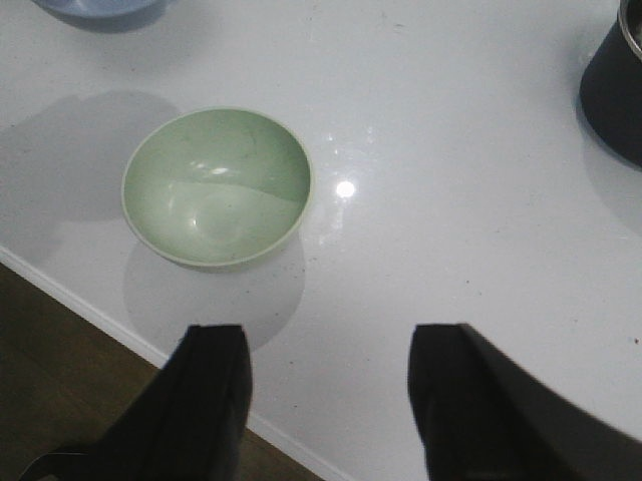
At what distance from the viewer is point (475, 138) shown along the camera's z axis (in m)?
0.446

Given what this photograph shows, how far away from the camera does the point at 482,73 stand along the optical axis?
48.4 cm

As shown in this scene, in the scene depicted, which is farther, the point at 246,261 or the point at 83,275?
the point at 83,275

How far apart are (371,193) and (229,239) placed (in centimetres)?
12.4

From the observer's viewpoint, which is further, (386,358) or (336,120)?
(336,120)

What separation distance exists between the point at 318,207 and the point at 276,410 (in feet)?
0.524

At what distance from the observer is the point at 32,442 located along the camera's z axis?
0.985 m

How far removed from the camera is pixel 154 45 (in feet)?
1.590

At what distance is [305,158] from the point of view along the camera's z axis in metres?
0.359

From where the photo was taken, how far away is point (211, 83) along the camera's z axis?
1.526 feet

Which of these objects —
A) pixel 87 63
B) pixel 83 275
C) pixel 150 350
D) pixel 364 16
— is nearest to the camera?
pixel 150 350

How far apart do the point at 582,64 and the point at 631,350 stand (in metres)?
0.288

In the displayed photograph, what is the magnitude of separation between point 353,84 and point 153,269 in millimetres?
250

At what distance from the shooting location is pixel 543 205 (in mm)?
414

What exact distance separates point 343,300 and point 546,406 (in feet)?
0.953

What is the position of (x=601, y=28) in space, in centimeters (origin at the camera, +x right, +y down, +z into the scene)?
(29.7, -21.0, 52.1)

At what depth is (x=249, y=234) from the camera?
38.8 cm

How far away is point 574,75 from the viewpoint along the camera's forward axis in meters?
0.487

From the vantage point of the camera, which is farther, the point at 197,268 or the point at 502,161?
the point at 502,161

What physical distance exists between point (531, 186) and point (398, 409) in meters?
0.221

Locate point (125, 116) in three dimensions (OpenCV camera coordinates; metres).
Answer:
(-0.171, -0.100, 0.443)

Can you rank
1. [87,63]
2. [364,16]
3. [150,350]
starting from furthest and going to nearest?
[364,16], [87,63], [150,350]

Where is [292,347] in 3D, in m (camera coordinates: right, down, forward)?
(-0.018, 0.084, 0.352)
